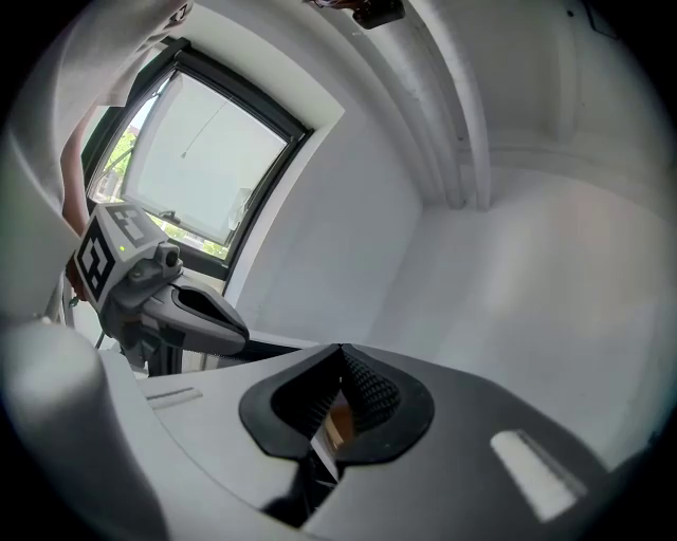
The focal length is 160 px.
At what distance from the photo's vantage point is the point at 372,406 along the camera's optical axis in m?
0.072

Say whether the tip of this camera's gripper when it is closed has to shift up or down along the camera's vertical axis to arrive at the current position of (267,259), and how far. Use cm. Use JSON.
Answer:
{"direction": "up", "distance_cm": 7.7}

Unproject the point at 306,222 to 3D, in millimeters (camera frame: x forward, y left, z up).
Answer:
(648, 145, 184)

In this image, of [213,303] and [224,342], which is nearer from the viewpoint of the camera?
[224,342]

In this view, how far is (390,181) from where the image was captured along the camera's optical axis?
0.936m

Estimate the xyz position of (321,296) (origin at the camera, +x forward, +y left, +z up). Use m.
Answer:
(0.815, 0.102, -0.160)

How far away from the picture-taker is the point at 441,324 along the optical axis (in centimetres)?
90.6

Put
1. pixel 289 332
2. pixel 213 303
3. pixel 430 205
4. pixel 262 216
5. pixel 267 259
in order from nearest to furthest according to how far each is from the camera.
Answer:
pixel 213 303
pixel 267 259
pixel 262 216
pixel 289 332
pixel 430 205

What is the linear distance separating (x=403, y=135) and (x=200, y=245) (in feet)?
4.738

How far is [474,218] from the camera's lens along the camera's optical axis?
972 mm

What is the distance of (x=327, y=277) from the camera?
81.0 cm

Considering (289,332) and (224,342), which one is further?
(289,332)

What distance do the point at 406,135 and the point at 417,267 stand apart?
0.925 meters

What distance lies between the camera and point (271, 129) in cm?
66.7

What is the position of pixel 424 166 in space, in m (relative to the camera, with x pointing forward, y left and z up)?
(0.923, -0.585, 0.693)

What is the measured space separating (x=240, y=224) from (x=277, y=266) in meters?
0.332

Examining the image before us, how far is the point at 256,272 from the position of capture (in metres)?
0.536

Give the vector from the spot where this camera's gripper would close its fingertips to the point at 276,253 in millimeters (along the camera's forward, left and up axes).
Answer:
(462, 233, 101)

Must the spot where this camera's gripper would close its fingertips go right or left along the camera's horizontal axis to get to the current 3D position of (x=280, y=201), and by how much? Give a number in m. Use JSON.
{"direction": "left", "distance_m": 0.219}

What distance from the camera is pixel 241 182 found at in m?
0.793

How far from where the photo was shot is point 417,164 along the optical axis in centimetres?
94.0

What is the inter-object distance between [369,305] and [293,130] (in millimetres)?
1214

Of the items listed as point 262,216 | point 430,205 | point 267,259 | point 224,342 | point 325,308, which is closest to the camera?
point 224,342

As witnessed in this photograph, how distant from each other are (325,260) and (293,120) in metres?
0.784

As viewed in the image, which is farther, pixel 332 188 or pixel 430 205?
pixel 430 205

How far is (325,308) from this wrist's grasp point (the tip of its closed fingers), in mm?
774

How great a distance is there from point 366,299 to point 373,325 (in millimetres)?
306
